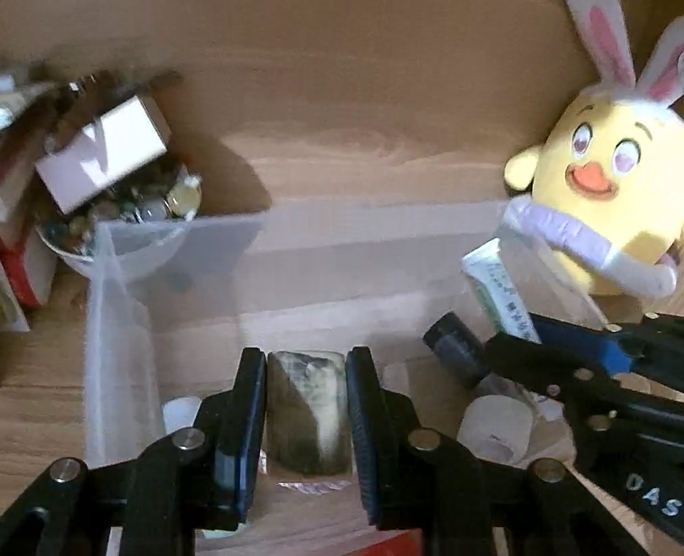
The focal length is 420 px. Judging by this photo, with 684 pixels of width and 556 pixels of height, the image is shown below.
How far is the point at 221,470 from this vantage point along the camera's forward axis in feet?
0.238

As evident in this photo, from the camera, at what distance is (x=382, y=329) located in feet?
0.879

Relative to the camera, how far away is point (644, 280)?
24.7cm

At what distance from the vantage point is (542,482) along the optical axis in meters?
0.067

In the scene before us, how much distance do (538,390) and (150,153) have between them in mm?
213

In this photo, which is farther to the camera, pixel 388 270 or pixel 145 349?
pixel 388 270

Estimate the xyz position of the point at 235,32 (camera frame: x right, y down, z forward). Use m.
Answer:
(-0.065, -0.157, 0.226)

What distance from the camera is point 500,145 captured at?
1.165 ft

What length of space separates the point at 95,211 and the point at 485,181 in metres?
0.339

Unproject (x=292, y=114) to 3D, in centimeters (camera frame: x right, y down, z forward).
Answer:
(-3.5, -11.8, 28.2)

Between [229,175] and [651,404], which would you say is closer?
[651,404]

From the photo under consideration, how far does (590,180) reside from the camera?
27.2cm

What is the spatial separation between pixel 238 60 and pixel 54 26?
129 mm

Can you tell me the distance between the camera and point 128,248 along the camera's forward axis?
0.619ft

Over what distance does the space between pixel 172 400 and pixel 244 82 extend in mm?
206

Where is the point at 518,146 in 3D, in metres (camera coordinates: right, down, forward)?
(0.174, -0.125, 0.363)

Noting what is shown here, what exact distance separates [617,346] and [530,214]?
0.182 m

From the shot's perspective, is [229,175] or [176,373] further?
[229,175]

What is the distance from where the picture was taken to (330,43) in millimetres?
249

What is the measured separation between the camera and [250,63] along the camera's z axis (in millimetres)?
244

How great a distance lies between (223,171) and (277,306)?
0.116 m

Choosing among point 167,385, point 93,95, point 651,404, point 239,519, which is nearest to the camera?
point 239,519

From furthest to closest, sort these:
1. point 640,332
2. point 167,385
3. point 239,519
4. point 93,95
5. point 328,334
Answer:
point 328,334 > point 167,385 > point 93,95 > point 640,332 > point 239,519
